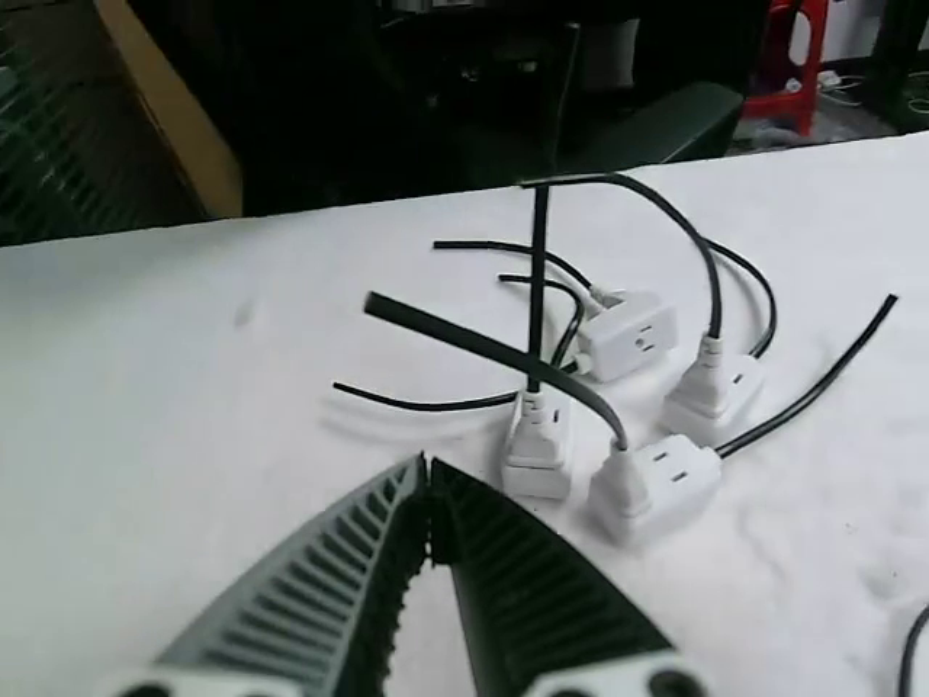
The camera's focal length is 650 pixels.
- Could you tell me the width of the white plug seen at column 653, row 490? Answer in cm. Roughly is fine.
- 3 centimeters
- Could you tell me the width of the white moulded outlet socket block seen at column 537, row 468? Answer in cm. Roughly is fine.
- 3 centimeters
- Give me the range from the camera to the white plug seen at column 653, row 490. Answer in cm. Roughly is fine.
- 26 centimeters
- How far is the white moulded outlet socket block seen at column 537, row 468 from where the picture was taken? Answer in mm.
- 273 millimeters
